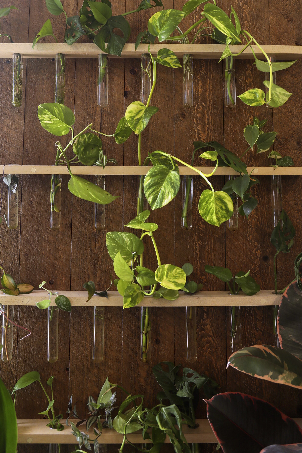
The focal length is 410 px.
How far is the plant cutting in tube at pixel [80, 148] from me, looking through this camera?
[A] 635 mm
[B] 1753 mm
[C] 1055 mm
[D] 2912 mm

C

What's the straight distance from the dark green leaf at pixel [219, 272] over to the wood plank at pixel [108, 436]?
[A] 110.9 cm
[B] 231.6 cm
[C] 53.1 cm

C

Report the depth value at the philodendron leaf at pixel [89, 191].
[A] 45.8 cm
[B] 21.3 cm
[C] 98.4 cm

C

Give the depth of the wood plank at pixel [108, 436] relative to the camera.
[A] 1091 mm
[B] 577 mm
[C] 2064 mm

A

